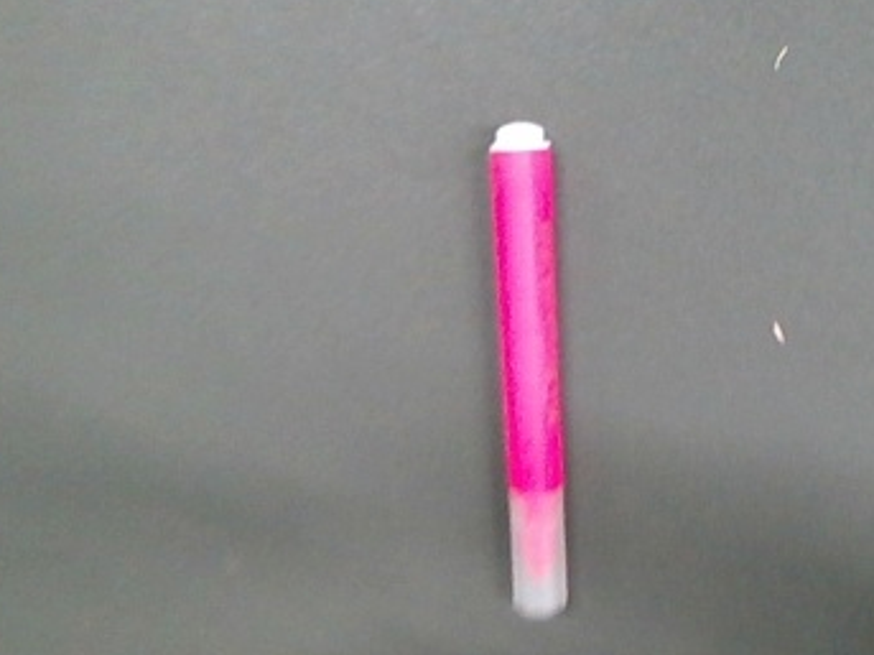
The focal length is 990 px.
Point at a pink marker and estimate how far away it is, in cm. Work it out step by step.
Position in the image: (518, 159)
Opposite edges: (520, 123), (536, 617)
Size in the image = sqrt((536 - 520)^2 + (617 - 123)^2) = 494 px
Real size ≈ 13.8 cm
Distance = focal length * real size / size in the image = 990 * 13.8 / 494 = 27.7 cm
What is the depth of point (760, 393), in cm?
27.6
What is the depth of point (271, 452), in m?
0.28
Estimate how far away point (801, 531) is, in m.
0.29
